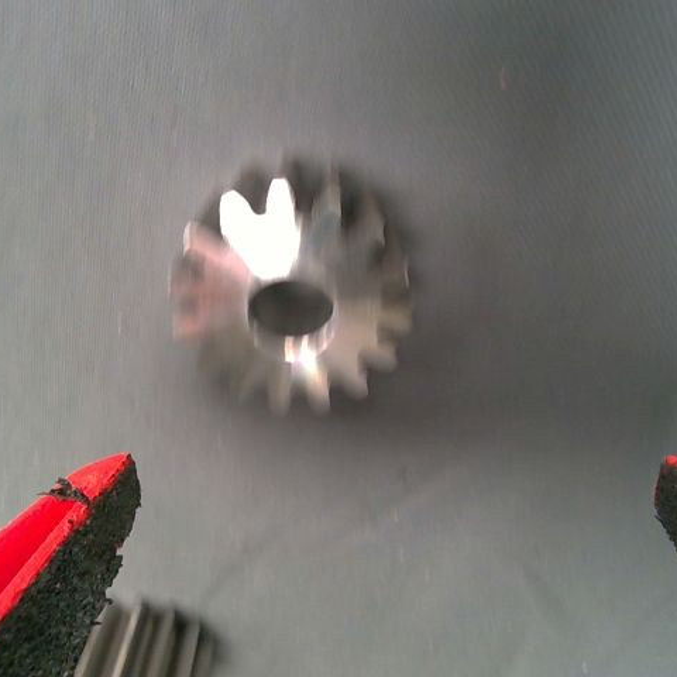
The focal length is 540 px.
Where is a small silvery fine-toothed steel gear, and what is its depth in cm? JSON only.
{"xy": [292, 299], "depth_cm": 11.4}
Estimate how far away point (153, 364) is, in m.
0.129
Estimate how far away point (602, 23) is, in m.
0.099
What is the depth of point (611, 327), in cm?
12.9
